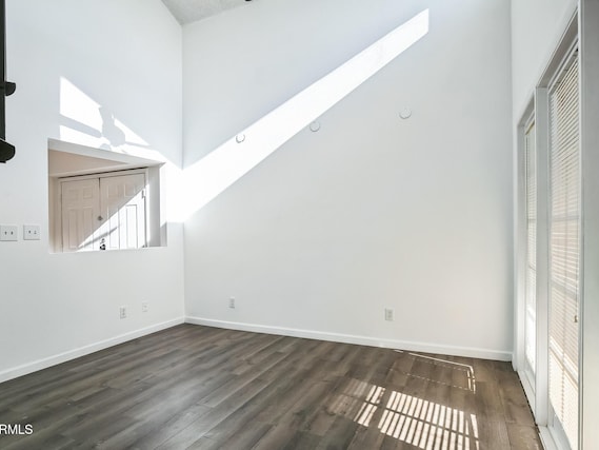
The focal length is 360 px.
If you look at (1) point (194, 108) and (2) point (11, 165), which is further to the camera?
(1) point (194, 108)

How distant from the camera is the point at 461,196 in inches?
130

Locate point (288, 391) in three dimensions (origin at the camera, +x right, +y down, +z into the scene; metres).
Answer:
(-0.08, 1.19, 2.61)

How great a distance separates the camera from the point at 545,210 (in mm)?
2127

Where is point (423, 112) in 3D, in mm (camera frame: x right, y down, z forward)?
(1165, -1057, 3445)

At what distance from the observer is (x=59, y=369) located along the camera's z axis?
3.05 meters

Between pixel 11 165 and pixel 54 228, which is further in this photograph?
pixel 54 228

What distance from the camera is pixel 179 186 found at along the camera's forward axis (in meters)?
4.60

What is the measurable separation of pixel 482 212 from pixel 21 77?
13.2 ft

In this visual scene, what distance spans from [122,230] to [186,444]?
334 cm

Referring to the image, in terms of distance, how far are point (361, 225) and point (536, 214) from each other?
65.7 inches

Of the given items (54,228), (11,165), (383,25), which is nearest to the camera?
(11,165)

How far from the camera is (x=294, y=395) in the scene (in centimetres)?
254

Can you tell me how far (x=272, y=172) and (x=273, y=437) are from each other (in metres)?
2.72

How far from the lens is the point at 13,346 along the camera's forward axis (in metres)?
2.84

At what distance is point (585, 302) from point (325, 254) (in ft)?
8.74

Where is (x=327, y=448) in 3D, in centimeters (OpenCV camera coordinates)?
(15, 117, 192)

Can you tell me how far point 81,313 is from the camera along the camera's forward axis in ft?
11.1

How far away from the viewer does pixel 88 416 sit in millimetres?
2245

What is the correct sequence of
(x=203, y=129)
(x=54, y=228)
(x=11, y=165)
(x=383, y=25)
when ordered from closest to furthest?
(x=11, y=165)
(x=383, y=25)
(x=203, y=129)
(x=54, y=228)

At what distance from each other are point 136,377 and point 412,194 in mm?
2860

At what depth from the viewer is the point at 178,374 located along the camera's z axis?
9.60ft

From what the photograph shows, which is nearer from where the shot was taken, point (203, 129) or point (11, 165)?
point (11, 165)
